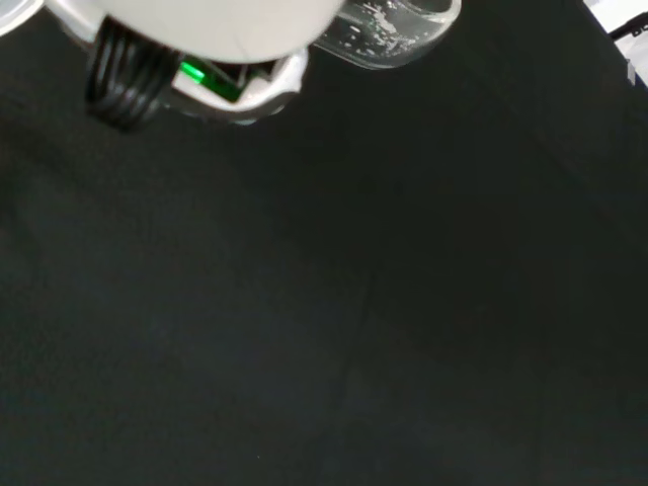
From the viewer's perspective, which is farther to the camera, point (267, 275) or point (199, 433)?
point (267, 275)

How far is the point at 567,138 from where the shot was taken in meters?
0.72

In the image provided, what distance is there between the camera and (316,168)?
0.44 m

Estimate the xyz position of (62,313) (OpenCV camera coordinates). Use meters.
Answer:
(-0.129, 0.034, 0.304)

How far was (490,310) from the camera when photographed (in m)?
0.53

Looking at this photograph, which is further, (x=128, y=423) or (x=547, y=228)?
(x=547, y=228)

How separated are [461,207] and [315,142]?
0.542 feet

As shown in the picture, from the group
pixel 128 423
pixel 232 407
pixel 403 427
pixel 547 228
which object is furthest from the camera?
pixel 547 228

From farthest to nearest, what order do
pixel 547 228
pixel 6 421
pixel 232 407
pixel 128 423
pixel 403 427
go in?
pixel 547 228, pixel 403 427, pixel 232 407, pixel 128 423, pixel 6 421

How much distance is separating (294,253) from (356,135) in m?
0.12

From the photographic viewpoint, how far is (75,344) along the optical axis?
0.30 metres

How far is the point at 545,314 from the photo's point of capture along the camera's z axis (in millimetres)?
588

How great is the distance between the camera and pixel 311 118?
452 millimetres

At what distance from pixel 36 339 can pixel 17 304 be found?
0.74 inches

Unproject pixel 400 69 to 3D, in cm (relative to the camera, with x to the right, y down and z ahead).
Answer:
(6.4, -15.2, 54.1)

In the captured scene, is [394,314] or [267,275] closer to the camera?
[267,275]

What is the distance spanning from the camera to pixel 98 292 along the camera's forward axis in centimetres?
31.8

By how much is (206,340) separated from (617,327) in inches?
19.83

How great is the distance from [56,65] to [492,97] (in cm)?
43.4

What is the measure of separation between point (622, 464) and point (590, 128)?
15.44 inches

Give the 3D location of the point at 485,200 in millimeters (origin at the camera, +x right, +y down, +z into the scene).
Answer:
(147, -40, 574)

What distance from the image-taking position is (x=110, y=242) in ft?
1.08

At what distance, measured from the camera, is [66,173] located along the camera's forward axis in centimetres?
32.3
